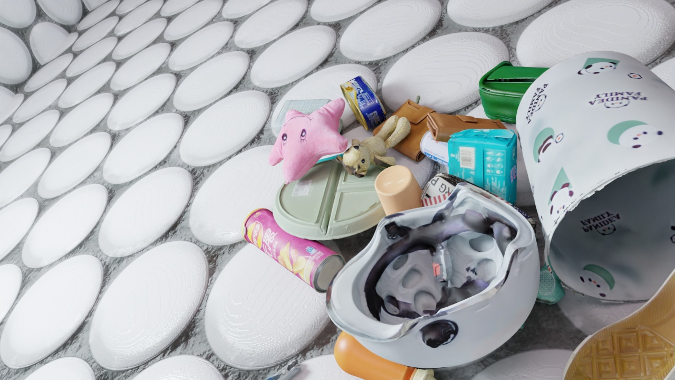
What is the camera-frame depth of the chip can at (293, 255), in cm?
83.0
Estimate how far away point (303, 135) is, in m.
0.858
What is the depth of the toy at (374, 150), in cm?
87.7
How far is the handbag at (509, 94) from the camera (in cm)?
85.4
